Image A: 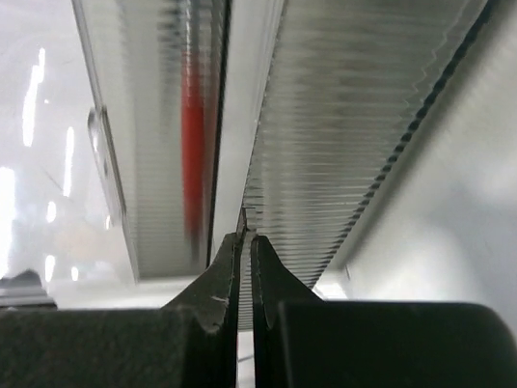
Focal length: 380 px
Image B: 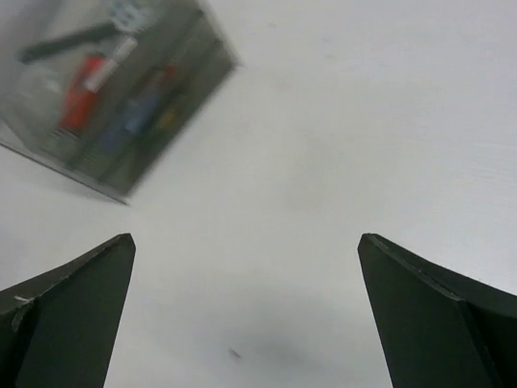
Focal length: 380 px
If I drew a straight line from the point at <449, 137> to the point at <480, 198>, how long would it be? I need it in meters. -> 0.070 m
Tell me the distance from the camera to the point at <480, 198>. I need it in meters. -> 0.364 m
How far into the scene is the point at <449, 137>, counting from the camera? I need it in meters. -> 0.391 m
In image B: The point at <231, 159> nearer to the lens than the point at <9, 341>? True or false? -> false
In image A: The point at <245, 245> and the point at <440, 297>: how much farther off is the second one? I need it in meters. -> 0.058 m
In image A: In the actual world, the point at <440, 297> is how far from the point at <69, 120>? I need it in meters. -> 0.319 m
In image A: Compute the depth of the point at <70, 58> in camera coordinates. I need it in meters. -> 0.315 m
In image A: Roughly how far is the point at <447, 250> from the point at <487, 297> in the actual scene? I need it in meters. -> 0.029 m
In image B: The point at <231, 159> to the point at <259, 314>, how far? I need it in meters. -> 0.188 m
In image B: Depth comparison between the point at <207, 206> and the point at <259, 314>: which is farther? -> the point at <207, 206>
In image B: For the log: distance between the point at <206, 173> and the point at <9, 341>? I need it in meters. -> 0.409 m
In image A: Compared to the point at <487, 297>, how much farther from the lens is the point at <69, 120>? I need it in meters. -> 0.171 m
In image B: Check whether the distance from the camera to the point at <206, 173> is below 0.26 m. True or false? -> false
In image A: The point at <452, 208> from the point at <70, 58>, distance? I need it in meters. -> 0.312 m
